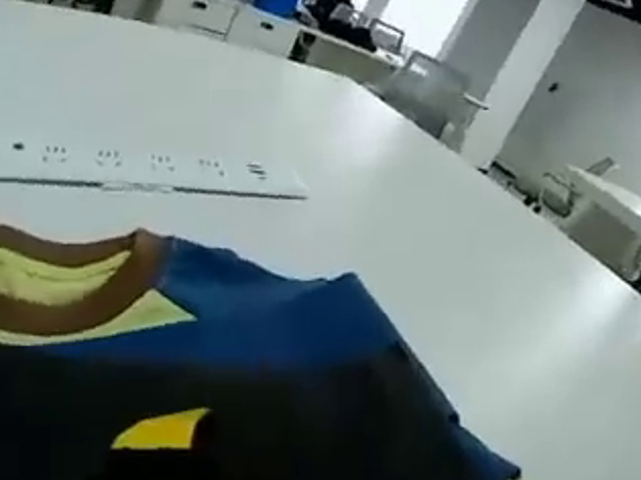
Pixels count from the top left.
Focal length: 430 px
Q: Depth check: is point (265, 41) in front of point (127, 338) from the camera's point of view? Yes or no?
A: no
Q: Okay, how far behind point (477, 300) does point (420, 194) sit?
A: Roughly 16.3 cm farther from the camera.
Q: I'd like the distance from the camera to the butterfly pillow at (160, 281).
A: I can't see the butterfly pillow here.
